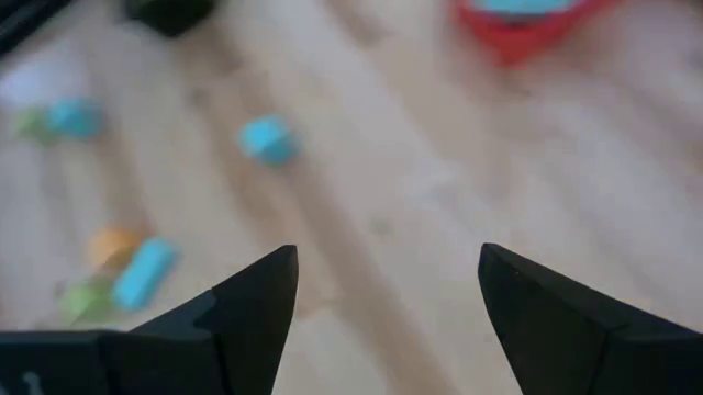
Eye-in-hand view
[request] Please say if the small light blue cube block located at 267,142 is on the left or right of the tool. Return JSON.
[reply] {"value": "left"}
[request] Along the tool's pointing axis, how far past the tip is the small light blue cube block located at 267,142 in centimeters? Return JSON.
[reply] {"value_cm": 20.9}
